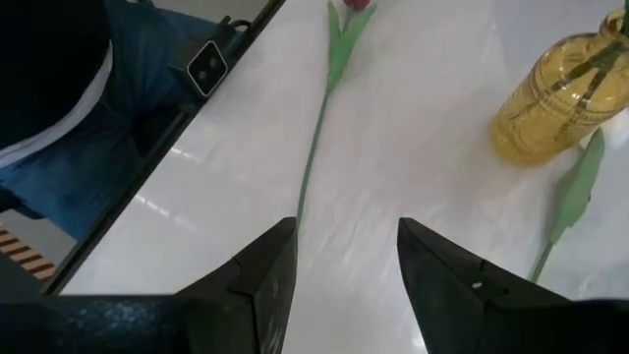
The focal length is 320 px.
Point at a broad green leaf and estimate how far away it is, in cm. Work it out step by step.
Location: (575, 198)
Endpoints: (558, 240), (602, 131)
Size in the image = sqrt((602 - 558)^2 + (240 - 131)^2) = 118 px
Actual size ≈ 10.0 cm
Depth = focal length * actual size / size in the image = 320 * 10.0 / 118 = 27.1 cm
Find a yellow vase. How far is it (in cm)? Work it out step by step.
Location: (571, 94)
Endpoints: (542, 56), (595, 128)
Size in the image = sqrt((595 - 542)^2 + (128 - 56)^2) = 89 px
Actual size ≈ 6.6 cm
Depth = focal length * actual size / size in the image = 320 * 6.6 / 89 = 23.7 cm
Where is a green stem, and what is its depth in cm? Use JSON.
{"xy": [324, 103], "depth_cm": 32.9}
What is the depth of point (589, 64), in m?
0.207
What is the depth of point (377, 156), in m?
0.306
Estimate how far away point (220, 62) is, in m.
0.328
